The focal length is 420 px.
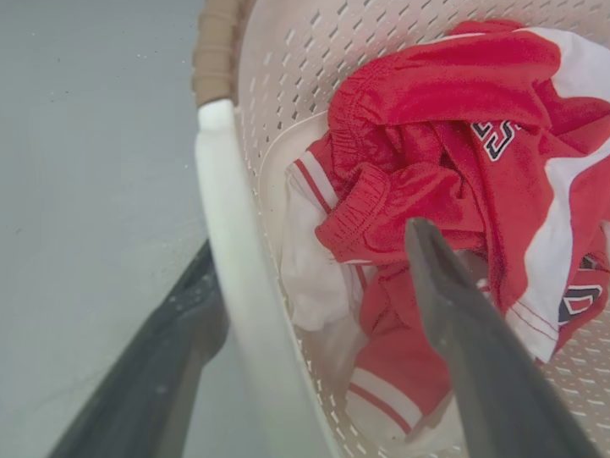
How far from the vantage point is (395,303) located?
0.208m

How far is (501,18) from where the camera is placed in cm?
21.0

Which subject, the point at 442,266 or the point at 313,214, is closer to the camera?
the point at 442,266

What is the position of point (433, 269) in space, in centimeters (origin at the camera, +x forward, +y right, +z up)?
(8.4, 2.6, -0.8)

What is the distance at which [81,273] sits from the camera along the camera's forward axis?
0.249 metres

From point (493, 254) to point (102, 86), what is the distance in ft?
0.797

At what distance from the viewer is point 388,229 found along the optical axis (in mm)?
196

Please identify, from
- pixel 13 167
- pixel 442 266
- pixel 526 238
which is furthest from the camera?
pixel 13 167

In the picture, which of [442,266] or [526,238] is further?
[526,238]

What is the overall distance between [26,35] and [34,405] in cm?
21.6

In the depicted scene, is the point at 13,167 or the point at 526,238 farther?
the point at 13,167

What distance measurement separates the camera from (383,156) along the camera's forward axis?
0.697 feet

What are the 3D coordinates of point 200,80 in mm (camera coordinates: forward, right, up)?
(108, -27, 39)

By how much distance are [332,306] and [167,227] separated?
110mm

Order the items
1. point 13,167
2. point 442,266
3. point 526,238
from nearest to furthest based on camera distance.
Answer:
point 442,266
point 526,238
point 13,167

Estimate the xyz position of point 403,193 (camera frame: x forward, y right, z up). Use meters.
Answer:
(0.195, 0.047, 0.017)

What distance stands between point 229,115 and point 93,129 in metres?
0.192

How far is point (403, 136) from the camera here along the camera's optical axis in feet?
0.675

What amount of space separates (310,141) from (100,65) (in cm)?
14.0

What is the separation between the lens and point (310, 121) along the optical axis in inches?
9.12

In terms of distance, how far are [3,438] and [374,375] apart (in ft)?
0.675

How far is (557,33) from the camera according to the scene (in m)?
0.199

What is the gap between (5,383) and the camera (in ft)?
0.788
